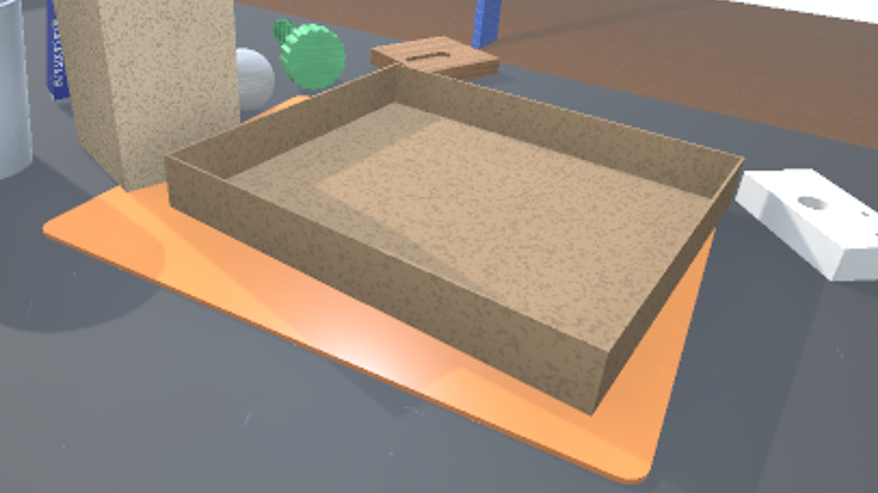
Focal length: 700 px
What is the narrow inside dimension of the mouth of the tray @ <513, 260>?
0.20 m.

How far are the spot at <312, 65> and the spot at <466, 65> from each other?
0.13 m.

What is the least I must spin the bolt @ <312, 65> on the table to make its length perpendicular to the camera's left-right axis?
31°.

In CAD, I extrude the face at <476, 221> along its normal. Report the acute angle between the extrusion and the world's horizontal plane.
90°.

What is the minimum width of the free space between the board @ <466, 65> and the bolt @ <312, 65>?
0.05 m.

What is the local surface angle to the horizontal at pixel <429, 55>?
0°.

